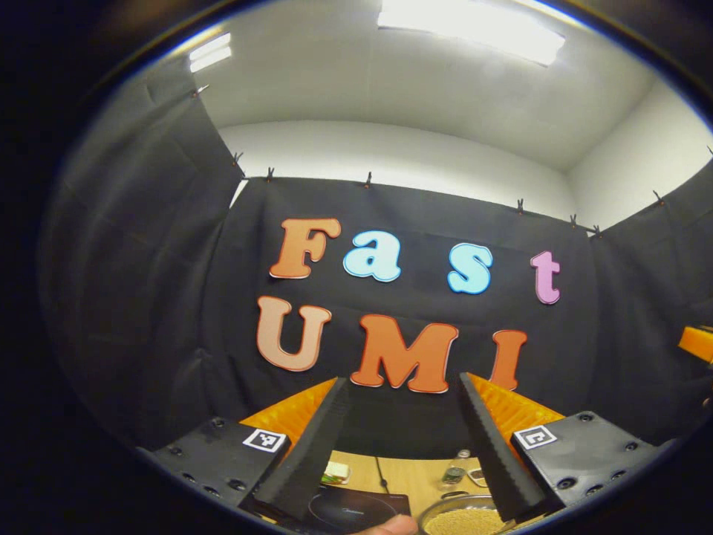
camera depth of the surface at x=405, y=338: 754 mm
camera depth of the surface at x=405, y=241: 909 mm
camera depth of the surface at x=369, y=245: 929 mm
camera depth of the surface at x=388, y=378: 732 mm
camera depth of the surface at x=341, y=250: 938 mm
